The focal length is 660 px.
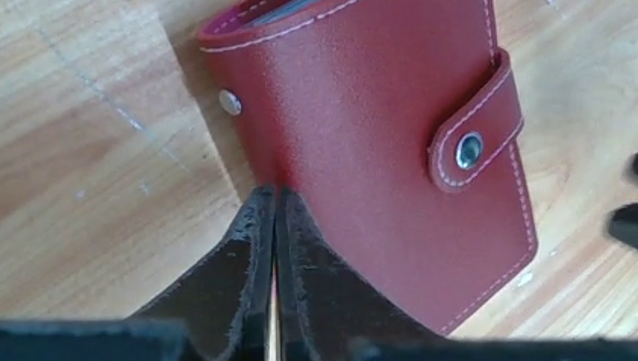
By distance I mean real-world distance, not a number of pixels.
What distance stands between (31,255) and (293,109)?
0.216 feet

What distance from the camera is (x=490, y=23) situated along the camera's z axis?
0.556ft

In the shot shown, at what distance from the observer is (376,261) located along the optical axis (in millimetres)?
168

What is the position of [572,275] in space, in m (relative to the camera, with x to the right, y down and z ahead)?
(0.096, 0.036, 0.259)

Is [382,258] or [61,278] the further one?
[382,258]

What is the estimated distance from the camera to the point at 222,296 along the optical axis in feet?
0.285

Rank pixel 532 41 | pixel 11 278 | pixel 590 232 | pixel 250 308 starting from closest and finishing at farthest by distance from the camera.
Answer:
pixel 250 308, pixel 11 278, pixel 532 41, pixel 590 232

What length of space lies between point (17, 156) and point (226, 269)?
0.213 feet

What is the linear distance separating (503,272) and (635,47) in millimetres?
110

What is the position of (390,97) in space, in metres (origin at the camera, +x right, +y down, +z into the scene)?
(0.017, -0.020, 0.155)

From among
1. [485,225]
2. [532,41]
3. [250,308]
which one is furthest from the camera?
[532,41]

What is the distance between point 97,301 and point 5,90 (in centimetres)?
5.4

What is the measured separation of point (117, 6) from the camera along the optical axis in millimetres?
138

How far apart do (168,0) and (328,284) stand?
0.082 metres

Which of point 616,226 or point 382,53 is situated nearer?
point 382,53

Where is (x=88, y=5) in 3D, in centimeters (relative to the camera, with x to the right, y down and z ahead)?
(-4.9, -3.7, 13.4)

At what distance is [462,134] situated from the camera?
0.168 metres

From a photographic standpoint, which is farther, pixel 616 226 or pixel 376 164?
pixel 616 226

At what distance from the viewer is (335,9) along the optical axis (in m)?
0.140

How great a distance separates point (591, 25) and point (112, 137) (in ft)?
0.560

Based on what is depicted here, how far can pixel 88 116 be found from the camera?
0.141 meters

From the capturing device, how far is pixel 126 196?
15.1cm

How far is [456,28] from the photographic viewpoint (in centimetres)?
16.2
